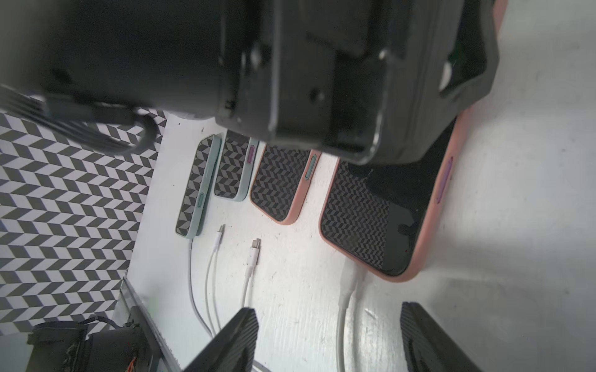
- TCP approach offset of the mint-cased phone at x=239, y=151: 0.174 meters
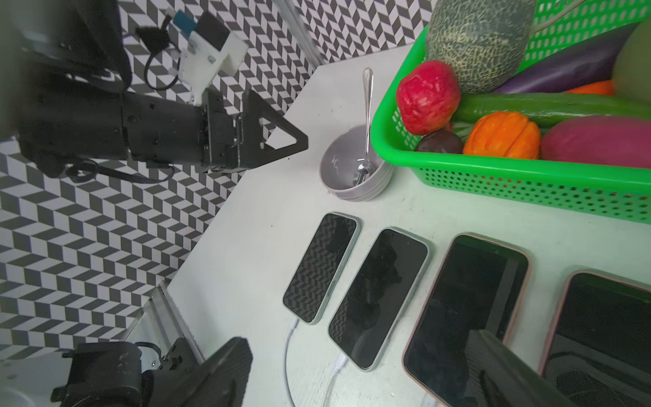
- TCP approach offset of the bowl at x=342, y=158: 0.320 meters
